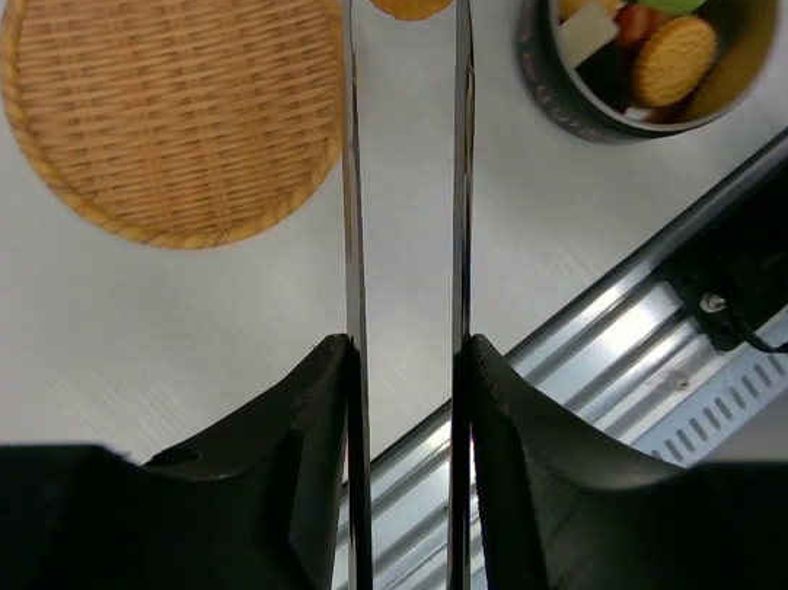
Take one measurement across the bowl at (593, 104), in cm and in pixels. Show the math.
True size ≈ 12.7 cm
Opposite edges: (517, 34), (777, 34)
Size in pixels = 777 - 517 = 260 px
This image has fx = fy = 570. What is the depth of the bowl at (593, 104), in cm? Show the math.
Distance from the camera = focal length * true size / size in pixels = 570 * 12.7 / 260 = 27.8 cm
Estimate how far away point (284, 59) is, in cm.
30.3
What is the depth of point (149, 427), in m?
0.327
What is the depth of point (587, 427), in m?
0.088
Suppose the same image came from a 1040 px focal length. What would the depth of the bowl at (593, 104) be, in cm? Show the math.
Distance from the camera = focal length * true size / size in pixels = 1040 * 12.7 / 260 = 50.8 cm
